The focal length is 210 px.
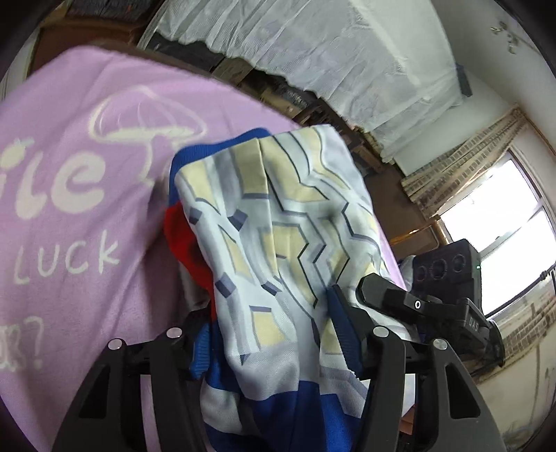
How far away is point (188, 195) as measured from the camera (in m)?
0.10

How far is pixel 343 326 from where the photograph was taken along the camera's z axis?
8.8 centimetres

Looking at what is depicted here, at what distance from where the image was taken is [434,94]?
38.72 inches

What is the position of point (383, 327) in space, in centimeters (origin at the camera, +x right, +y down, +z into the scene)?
(4.2, 3.7, 7.4)

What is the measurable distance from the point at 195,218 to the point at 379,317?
0.361 feet

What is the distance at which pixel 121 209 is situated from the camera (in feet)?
0.37

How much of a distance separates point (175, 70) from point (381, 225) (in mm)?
1635

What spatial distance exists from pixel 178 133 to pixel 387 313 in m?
0.24

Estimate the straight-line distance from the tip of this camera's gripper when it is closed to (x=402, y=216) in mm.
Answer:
1626

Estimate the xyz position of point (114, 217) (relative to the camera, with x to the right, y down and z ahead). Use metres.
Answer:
(-0.106, -0.012, 0.107)

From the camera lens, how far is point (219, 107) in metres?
0.29

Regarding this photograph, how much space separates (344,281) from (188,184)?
0.10 m

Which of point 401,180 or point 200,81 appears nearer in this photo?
point 200,81

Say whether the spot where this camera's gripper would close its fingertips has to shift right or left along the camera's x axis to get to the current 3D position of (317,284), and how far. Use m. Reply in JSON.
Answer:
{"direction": "right", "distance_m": 0.021}

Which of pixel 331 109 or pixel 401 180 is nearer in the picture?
pixel 331 109

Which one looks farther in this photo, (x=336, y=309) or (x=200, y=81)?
(x=200, y=81)

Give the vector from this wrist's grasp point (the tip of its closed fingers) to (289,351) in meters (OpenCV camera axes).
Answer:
(0.005, 0.019, -0.041)

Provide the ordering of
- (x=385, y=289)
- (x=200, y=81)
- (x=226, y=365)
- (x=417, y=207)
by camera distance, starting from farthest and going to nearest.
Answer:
(x=417, y=207) → (x=200, y=81) → (x=385, y=289) → (x=226, y=365)

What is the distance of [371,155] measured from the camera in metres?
1.41

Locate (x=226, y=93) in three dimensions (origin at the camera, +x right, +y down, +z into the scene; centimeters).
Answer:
(-10.5, -28.6, 34.6)

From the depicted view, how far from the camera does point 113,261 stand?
0.10m

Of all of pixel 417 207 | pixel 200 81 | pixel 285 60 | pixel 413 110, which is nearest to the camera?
pixel 200 81

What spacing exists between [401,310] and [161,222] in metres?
0.16

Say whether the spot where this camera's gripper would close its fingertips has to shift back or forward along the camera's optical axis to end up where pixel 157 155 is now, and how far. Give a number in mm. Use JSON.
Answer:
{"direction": "forward", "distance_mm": 24}

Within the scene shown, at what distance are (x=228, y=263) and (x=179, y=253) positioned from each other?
32 mm

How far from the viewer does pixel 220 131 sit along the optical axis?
9.97 inches

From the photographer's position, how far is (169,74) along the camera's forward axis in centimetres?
24.0
